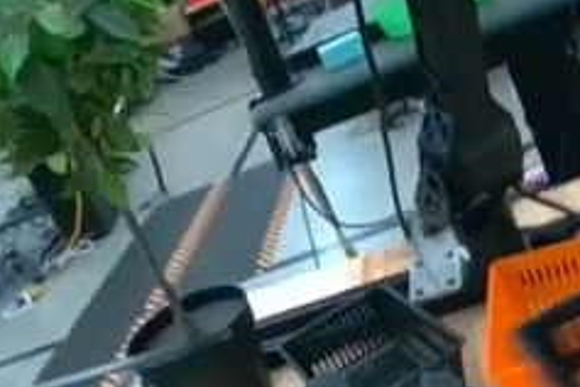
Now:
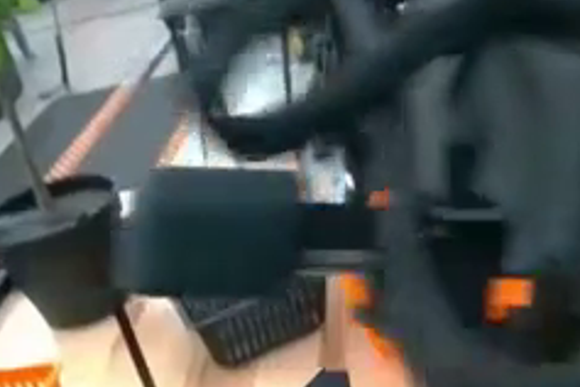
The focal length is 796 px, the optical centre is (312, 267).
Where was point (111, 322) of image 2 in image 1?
out of view
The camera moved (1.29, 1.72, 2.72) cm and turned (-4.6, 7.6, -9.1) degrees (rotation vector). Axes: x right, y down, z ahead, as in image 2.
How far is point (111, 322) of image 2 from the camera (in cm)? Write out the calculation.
Same point in image 1: out of view, so can't triangulate
Depth by eye ≈ 66.1 cm
